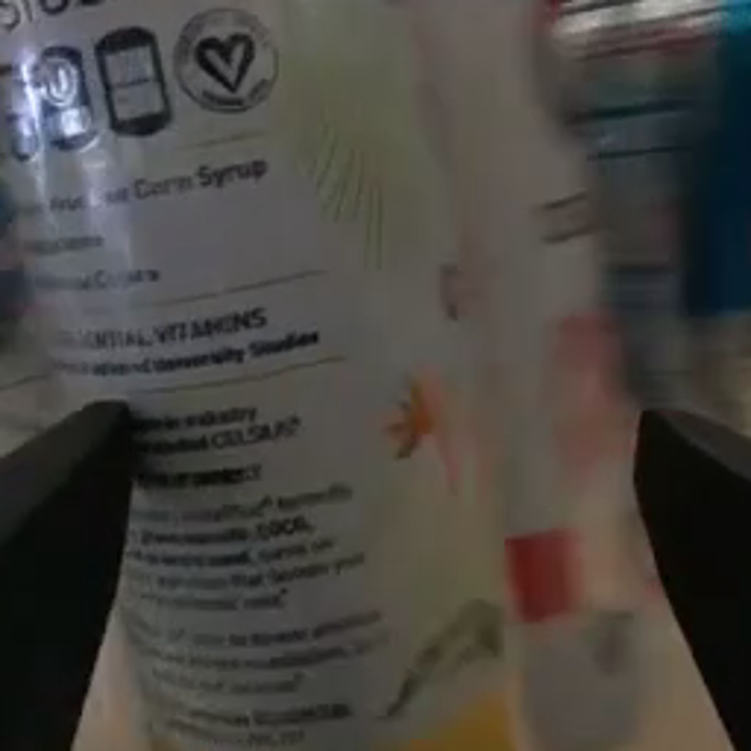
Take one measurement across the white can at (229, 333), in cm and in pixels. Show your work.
Physical size ~ 4.6 cm
Edges: (58, 369), (452, 287)
Apparent size = sqrt((452 - 58)**2 + (369 - 287)**2) = 402 px
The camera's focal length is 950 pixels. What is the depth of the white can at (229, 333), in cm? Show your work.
Distance from the camera = focal length * physical size / apparent size = 950 * 4.6 / 402 = 10.9 cm
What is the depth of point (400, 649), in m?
0.109
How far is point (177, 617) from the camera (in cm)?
10.9
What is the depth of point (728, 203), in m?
0.197
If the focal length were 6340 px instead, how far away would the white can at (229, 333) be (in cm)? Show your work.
Distance from the camera = focal length * physical size / apparent size = 6340 * 4.6 / 402 = 72.5 cm
